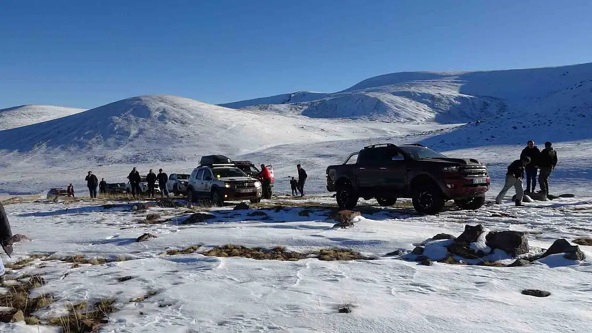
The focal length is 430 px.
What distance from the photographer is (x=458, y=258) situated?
6805 millimetres

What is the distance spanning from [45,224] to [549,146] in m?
15.4

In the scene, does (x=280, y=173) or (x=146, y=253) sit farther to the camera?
(x=280, y=173)

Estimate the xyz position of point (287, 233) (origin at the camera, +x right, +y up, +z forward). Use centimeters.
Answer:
(-18, -138, 878)

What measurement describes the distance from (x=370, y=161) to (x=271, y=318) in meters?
9.29

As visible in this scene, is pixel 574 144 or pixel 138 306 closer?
pixel 138 306

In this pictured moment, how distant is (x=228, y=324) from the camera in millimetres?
4094

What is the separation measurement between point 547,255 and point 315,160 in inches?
1614

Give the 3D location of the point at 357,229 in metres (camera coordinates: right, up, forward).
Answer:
(1.30, -1.34, 9.12)

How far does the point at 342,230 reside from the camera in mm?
9008

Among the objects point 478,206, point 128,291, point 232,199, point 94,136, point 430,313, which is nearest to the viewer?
point 430,313

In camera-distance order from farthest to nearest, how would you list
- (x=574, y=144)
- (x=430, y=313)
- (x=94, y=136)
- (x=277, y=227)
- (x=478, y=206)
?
(x=94, y=136) → (x=574, y=144) → (x=478, y=206) → (x=277, y=227) → (x=430, y=313)

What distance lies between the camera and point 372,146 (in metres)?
13.2

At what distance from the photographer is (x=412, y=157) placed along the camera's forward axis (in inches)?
474

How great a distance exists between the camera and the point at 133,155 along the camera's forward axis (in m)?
65.8

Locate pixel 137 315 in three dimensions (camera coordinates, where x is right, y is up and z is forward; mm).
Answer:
(-1639, -1543, 4422)

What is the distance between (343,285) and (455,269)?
5.76ft

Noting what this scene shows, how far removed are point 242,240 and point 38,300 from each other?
12.8ft

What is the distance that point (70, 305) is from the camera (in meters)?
4.84

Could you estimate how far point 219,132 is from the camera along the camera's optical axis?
7794 centimetres

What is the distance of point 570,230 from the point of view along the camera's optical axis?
8.72 meters

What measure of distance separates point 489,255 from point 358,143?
50509 millimetres
